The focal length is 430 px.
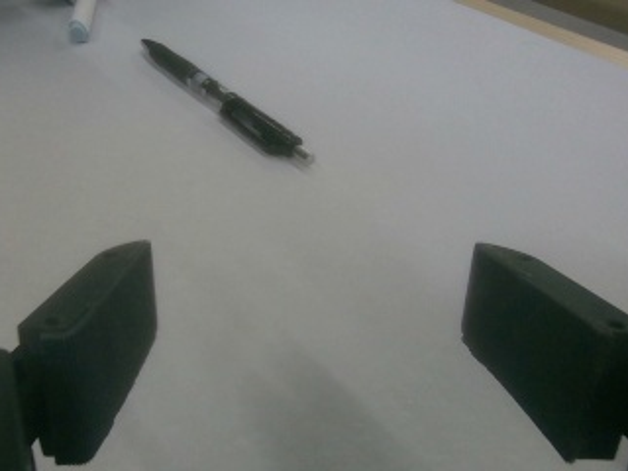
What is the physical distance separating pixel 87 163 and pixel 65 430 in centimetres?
16.3

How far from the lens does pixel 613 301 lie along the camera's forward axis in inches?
7.31

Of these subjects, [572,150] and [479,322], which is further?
[572,150]

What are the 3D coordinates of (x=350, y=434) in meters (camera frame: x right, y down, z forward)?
(0.011, 0.062, 0.134)

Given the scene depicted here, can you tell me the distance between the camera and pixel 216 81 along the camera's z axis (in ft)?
0.78

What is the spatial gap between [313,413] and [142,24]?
0.925 feet

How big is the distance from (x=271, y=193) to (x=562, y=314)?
141 mm

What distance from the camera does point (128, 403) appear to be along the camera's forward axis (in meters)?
0.13

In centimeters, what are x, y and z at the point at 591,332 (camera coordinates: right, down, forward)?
(4.3, 1.5, 7.0)

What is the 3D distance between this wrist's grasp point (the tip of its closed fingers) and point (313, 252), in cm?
6.6

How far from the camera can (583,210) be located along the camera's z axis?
0.723 feet

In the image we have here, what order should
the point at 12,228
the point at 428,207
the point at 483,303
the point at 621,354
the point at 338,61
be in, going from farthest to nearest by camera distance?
the point at 338,61 > the point at 428,207 > the point at 12,228 > the point at 483,303 > the point at 621,354

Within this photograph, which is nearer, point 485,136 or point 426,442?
point 426,442

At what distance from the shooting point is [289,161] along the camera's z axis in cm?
21.4

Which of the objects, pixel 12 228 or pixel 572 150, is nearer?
pixel 12 228

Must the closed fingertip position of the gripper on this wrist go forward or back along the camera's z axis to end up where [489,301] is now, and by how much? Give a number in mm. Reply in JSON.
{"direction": "back", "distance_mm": 20}

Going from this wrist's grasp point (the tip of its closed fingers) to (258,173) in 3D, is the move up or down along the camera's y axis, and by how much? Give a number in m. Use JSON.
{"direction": "up", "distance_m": 0.036}

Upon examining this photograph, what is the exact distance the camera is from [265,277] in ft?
0.55

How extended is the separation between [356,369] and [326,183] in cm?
9.3

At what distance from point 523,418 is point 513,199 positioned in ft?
0.36

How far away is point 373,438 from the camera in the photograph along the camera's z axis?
0.13 m

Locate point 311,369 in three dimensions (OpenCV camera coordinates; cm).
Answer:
(-0.1, 4.6, 14.5)

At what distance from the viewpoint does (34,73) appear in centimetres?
23.4

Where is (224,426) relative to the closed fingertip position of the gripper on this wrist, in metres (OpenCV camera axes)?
(-0.025, 0.052, 0.016)

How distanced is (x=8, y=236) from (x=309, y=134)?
5.88 inches

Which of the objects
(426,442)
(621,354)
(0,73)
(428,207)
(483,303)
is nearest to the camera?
(621,354)

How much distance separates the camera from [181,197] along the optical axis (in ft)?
0.61
